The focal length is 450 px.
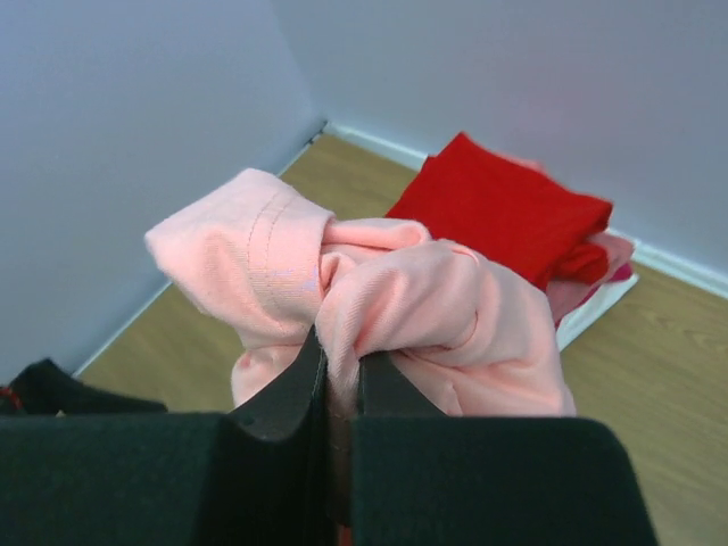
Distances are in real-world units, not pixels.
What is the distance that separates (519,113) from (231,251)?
501 millimetres

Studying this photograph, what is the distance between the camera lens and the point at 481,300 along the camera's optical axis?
0.128m

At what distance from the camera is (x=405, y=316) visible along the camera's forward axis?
0.113m

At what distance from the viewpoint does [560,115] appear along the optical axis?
0.503 meters

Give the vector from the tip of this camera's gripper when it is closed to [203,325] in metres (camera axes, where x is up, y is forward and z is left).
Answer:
(-0.060, 0.550, 0.251)

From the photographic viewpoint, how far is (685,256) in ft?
1.752

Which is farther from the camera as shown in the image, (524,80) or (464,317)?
(524,80)

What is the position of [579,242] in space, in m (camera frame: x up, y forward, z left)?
(0.033, 0.456, -0.218)

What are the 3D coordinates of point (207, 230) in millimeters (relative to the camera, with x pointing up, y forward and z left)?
(14, 138, 49)

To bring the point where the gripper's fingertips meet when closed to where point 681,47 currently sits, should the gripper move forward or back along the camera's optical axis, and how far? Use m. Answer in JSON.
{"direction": "forward", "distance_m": 0.219}

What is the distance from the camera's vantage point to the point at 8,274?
2.068 feet

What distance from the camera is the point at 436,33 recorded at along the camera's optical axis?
532 mm

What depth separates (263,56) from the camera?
0.763 metres

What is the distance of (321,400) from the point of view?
3.50 inches

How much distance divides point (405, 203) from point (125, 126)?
1.427ft

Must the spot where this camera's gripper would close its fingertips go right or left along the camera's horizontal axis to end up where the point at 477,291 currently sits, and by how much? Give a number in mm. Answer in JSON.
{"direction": "right", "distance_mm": 37}

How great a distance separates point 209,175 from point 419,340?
29.88 inches

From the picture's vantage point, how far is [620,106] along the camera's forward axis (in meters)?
0.445

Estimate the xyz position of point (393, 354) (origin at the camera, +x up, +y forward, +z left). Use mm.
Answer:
(-22, 124, -7)

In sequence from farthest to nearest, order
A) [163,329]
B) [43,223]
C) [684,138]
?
[163,329]
[43,223]
[684,138]

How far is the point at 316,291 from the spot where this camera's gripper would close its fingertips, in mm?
30

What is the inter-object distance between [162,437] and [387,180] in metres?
0.739

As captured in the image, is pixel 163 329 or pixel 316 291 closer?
pixel 316 291

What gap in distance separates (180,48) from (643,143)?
633 millimetres

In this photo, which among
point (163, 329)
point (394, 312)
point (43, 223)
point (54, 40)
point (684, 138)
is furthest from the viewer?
point (163, 329)

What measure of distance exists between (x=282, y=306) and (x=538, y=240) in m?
0.392

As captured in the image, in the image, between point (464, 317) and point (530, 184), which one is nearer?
point (464, 317)
